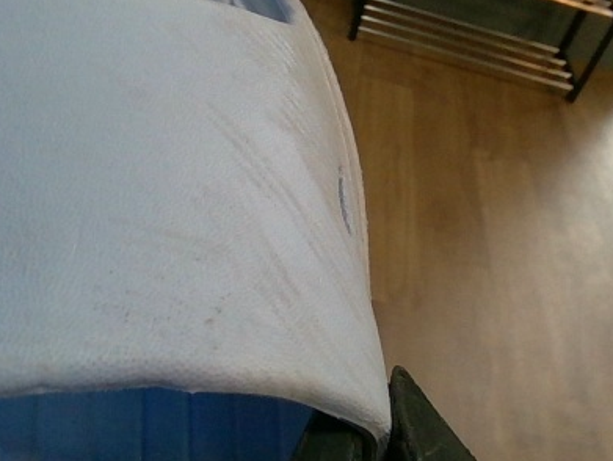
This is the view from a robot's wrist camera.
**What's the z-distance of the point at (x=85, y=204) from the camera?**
around 7.2 centimetres

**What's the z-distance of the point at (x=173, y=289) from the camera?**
around 6.9 centimetres

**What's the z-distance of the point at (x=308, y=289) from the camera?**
around 8.0 centimetres

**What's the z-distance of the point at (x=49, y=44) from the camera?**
around 8.7 centimetres

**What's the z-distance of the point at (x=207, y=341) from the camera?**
around 6.9 centimetres

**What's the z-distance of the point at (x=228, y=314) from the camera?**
around 7.1 centimetres

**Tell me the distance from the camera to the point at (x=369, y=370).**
around 8.3 centimetres

